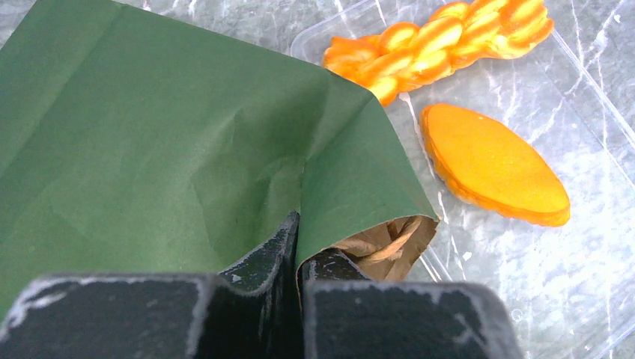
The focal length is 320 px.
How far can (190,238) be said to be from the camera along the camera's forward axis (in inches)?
8.88

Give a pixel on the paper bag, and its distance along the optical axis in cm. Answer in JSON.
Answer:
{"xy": [150, 134], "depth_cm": 24.5}

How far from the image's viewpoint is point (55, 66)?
0.877 feet

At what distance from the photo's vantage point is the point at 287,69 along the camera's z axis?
22.2cm

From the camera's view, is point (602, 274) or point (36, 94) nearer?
point (36, 94)

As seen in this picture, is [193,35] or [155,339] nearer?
[155,339]

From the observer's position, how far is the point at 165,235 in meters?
0.229

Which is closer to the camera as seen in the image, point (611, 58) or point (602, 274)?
point (602, 274)

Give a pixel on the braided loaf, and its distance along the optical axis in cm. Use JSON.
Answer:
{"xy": [442, 41], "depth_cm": 28.9}

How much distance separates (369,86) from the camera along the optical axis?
28.8cm

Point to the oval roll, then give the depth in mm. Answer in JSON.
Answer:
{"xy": [490, 164], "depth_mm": 254}

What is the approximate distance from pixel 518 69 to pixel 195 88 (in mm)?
316

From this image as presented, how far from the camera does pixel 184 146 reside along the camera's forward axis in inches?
9.33

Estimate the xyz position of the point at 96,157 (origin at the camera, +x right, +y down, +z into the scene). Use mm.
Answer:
(-170, -19, 248)

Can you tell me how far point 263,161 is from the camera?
22.9 cm

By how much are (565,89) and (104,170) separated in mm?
438

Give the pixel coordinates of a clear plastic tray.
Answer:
(591, 112)

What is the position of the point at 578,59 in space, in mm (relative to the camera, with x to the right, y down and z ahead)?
(277, -129, 338)

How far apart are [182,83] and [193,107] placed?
25 mm

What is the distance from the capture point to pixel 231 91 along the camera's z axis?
237mm

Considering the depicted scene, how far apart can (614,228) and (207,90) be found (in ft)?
1.300
